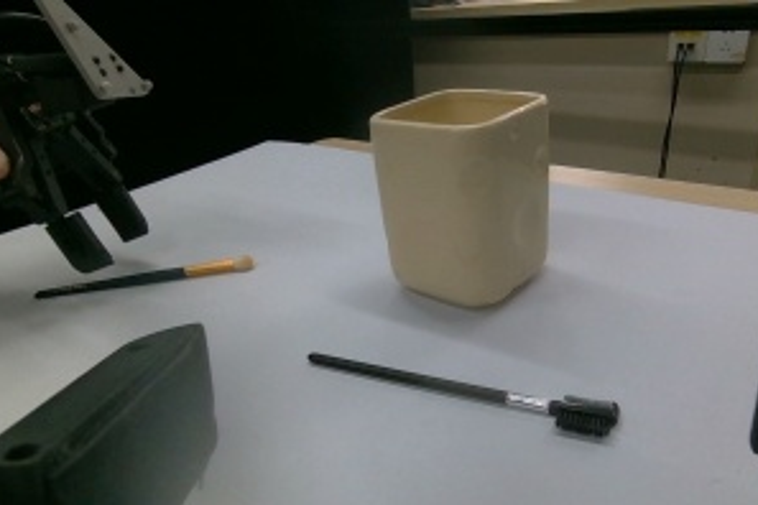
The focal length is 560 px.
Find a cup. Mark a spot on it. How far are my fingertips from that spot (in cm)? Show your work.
Where the fingertips would meet: pixel (474, 337), depth ≈ 11.2 cm
Cup: pixel (465, 192), depth ≈ 28.6 cm
Ahead = object depth − fingertip depth = 28.6 − 11.2 = 17.4 cm
Right of the fingertips ≈ 0.9 cm
Down from the fingertips ≈ -6.4 cm
Total distance = √(ahead² + right² + down²) = √(17.4² + 0.9² + (-6.4)²) = 18.6 cm
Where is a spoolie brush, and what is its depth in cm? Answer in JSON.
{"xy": [465, 388], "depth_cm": 26.8}
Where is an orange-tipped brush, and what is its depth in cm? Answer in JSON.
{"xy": [146, 276], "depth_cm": 40.9}
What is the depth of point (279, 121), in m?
1.14
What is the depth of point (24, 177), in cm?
33.2
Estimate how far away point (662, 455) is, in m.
0.22
